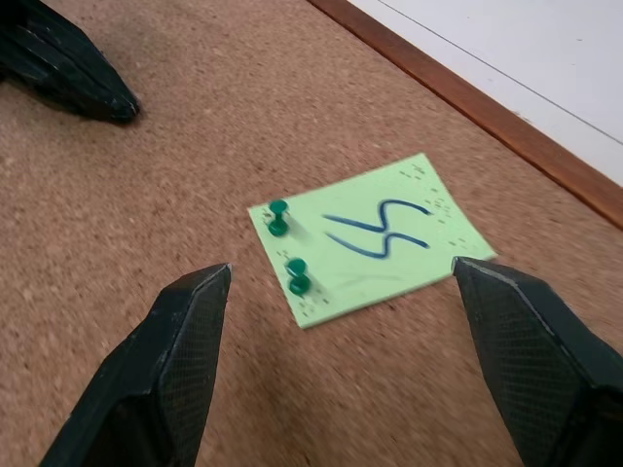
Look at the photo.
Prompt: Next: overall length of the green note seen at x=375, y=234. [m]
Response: About 0.076 m, I think.

